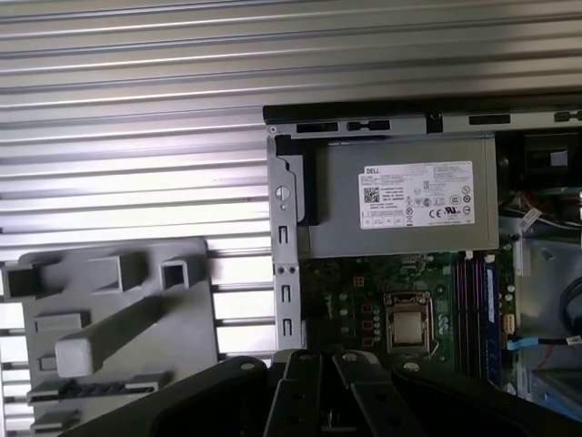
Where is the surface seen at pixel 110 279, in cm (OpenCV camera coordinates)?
(-20.4, 6.5, 40.3)

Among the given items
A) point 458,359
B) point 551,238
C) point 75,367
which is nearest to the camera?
point 75,367

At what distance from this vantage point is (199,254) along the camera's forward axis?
0.403 m

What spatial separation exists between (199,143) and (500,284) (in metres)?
0.361

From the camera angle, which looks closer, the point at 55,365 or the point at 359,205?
the point at 359,205

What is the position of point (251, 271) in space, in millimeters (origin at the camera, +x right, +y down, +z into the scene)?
(-45, 55, 405)

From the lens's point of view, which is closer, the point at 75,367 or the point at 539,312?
the point at 75,367

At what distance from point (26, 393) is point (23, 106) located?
321mm

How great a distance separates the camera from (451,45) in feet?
1.273

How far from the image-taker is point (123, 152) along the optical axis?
40.7cm

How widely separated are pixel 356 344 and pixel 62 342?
0.903 feet

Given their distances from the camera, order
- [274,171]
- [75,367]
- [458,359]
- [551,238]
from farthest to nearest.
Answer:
[458,359], [551,238], [75,367], [274,171]

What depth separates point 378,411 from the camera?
8.1 centimetres

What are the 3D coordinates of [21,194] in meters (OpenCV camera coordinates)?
(-0.314, -0.033, 0.413)

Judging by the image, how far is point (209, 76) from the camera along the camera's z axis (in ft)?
1.313

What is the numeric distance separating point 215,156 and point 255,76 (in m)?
0.098

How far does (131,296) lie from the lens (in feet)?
1.322

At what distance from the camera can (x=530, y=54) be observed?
1.264 feet

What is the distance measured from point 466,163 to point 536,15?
0.894 feet

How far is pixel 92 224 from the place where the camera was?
1.346 feet

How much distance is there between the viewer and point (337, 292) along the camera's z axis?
0.389 m

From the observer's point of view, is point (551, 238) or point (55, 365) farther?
point (55, 365)

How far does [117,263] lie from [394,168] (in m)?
0.287
